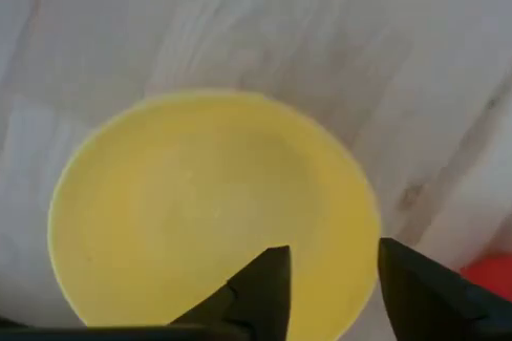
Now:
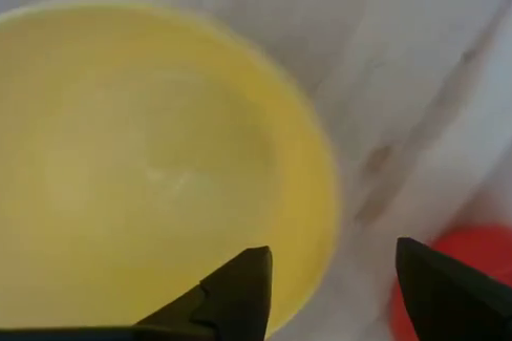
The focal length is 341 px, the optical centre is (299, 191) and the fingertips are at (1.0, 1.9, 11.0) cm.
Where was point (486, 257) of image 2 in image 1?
out of view
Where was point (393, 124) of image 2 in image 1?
[425, 163]
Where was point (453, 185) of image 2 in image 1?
[484, 216]
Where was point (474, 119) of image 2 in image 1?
[501, 156]
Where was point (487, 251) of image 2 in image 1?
out of view
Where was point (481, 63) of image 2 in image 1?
[503, 109]
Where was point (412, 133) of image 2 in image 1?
[442, 172]
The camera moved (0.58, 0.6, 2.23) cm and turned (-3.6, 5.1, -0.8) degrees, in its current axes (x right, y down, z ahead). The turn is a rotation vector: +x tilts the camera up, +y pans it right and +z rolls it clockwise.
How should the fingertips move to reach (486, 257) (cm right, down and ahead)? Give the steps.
Match in image 1: out of view, so can't triangulate
Depth by eye ≈ 14.5 cm
Right of the camera = (x - centre x) · depth / focal length = (486 - 299) · 14.5 / 341 = 8.0 cm
Down from the camera = (y - centre y) · depth / focal length = (257 - 191) · 14.5 / 341 = 2.8 cm
From the fingertips = (right, down, depth) - fingertips = (8.0, 2.8, 14.5) - (1.0, 1.9, 11.0) = (7.0, 0.9, 3.5) cm
Between the fingers? no
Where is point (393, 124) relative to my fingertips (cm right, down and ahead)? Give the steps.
Match in image 1: (425, 163)
Lens distortion: small
Without the rotation = (425, 163) rotated by (3.6, -5.1, 0.8) degrees = (393, 144)
Disparity in y = 144 - 124 = 20 px
Pixels from centre = 144 - 191 = -47 px
Depth = (focal length · move down - pixels from centre · move ahead) / disparity = (341 · 0.6 - (-47) · 2.23) / 20 = (204.6 - (-104.81)) / 20 = 309.41 / 20 = 15.5 cm
Right of the camera = (x - centre x) · depth / focal length = (393 - 299) · 15.5 / 341 = 4.3 cm
Down from the camera = (y - centre y) · depth / focal length = (124 - 191) · 15.5 / 341 = -3.0 cm
From the fingertips = (right, down, depth) - fingertips = (4.3, -3.0, 15.5) - (1.0, 1.9, 11.0) = (3.3, -4.9, 4.5) cm
Between the fingers? no
